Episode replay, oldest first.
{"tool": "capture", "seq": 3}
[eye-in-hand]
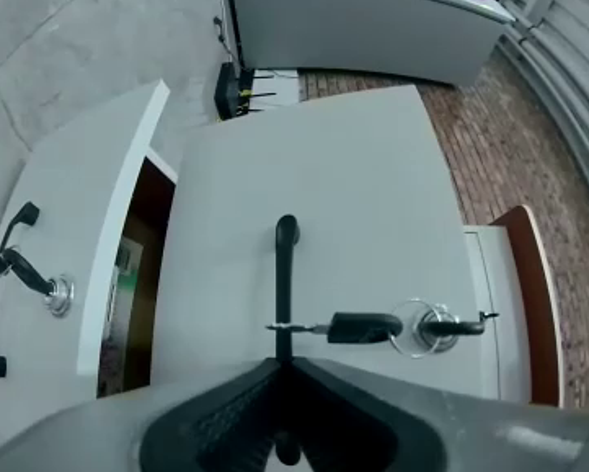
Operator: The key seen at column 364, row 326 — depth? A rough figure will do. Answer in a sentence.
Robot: Relative to the camera, the key seen at column 364, row 326 sits at a depth of 10 cm.
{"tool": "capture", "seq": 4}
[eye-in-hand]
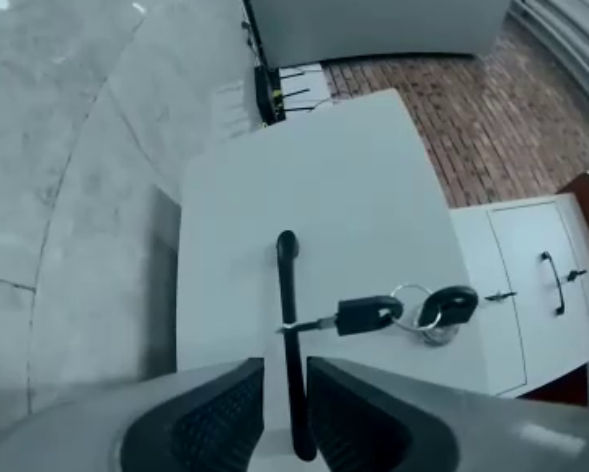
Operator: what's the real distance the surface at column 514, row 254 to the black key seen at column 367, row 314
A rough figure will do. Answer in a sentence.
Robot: A string stretched from the surface at column 514, row 254 to the black key seen at column 367, row 314 would measure 43 cm.
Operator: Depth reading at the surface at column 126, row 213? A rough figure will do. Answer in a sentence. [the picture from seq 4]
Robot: The picture puts the surface at column 126, row 213 at a depth of 17 cm.
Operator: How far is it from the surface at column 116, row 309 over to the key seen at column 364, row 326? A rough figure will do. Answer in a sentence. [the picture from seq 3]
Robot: The surface at column 116, row 309 and the key seen at column 364, row 326 sit about 27 cm from each other.
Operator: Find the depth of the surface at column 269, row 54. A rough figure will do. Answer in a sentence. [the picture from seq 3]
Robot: The z-distance from the camera to the surface at column 269, row 54 is 124 cm.
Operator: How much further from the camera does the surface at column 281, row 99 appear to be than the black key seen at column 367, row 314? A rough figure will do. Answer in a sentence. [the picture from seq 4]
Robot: The range offset of the surface at column 281, row 99 beyond the black key seen at column 367, row 314 is 111 cm.
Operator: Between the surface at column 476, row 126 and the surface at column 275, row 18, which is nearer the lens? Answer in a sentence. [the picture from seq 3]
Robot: Of the surface at column 275, row 18 and the surface at column 476, row 126, the one in front from the camera's view is the surface at column 275, row 18.
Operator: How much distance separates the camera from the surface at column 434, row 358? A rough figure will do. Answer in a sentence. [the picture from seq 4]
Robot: The estimated depth of the surface at column 434, row 358 from the camera is 11 cm.
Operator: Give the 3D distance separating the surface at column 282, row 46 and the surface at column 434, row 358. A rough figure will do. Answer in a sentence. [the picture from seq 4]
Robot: The actual distance between the surface at column 282, row 46 and the surface at column 434, row 358 is close to 157 cm.
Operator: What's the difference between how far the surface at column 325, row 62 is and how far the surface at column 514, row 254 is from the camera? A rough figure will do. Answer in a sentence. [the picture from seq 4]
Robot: Subtracting the depth of the surface at column 514, row 254 from that of the surface at column 325, row 62 gives 102 cm.
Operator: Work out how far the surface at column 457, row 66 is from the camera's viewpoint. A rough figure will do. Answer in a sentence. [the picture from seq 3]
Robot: Measured from the camera, the surface at column 457, row 66 is 121 cm away.
